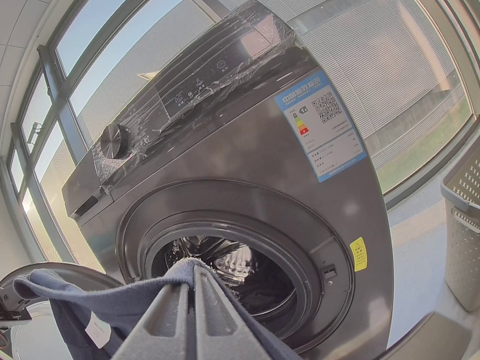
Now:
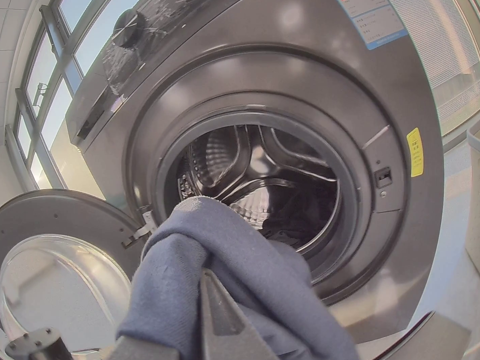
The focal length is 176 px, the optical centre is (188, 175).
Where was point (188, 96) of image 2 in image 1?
[166, 207]
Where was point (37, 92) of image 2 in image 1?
[32, 130]
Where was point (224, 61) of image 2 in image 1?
[194, 186]
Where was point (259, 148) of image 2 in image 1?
hidden
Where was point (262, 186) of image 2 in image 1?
[242, 246]
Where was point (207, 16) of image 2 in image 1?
[179, 146]
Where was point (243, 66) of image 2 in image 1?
[210, 191]
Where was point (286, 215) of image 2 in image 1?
[261, 277]
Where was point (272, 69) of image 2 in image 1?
[233, 197]
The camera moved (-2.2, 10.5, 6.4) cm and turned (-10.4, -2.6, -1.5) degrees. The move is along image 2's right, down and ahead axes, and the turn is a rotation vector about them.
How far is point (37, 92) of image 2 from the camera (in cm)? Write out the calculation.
Same point in image 1: (32, 130)
Lens distortion: too large to triangulate
Estimated depth ≈ 156.5 cm
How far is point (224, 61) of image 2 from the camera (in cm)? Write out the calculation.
Same point in image 1: (194, 186)
Lens distortion: too large to triangulate
Estimated depth ≈ 18.1 cm
